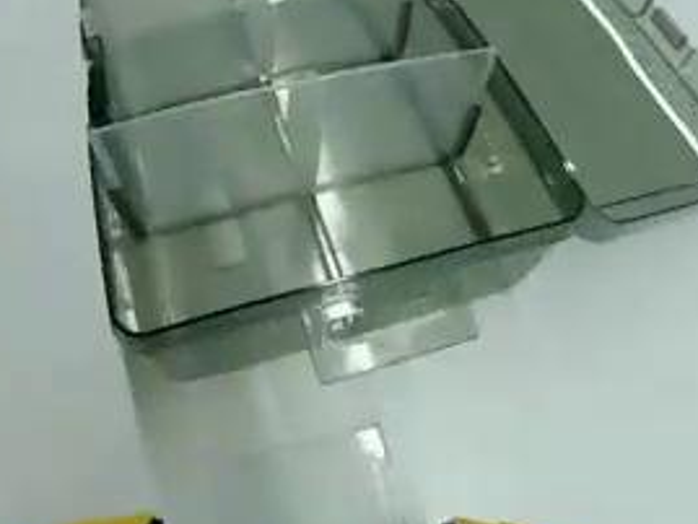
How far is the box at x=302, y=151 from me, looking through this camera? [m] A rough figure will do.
0.16 m.

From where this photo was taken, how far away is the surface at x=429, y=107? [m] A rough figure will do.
0.16 m.

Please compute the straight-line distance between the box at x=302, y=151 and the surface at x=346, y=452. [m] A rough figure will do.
0.09 m.

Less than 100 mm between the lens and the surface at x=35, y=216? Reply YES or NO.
NO.

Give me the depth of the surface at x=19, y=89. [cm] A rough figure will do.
20 cm.

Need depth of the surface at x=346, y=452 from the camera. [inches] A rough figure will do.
6 in.

